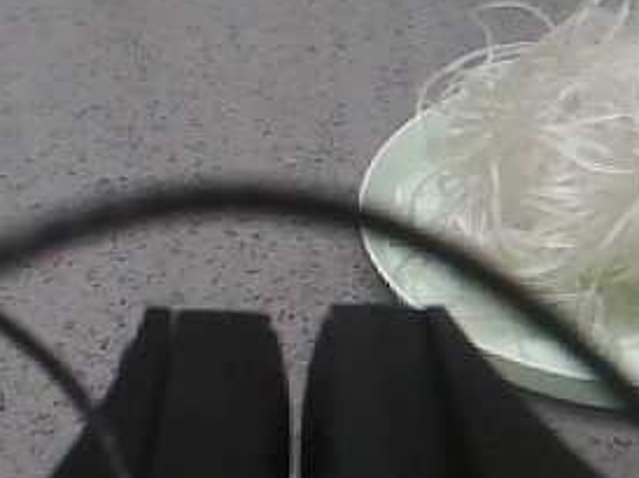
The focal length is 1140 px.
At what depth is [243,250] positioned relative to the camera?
1.390ft

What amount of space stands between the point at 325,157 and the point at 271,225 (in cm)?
4.9

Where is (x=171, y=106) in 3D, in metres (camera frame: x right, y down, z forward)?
(-0.068, -0.061, 0.519)

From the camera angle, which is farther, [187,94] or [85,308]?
[187,94]

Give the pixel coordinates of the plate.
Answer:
(486, 327)

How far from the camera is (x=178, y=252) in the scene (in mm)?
426

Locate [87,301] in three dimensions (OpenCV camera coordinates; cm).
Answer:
(-8.2, 2.2, 40.9)

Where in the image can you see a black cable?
[462, 266]

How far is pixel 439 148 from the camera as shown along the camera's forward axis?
0.42m

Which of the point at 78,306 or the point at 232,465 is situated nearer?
the point at 232,465

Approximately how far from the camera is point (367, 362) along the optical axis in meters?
0.11

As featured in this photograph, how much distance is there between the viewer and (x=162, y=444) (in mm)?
91

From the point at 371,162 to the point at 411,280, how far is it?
97 mm

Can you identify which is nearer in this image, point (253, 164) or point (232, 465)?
point (232, 465)

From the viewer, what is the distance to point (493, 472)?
8.5 cm

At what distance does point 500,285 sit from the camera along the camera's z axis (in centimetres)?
23.0

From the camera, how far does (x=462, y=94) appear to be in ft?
1.32

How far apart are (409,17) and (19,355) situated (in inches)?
10.88
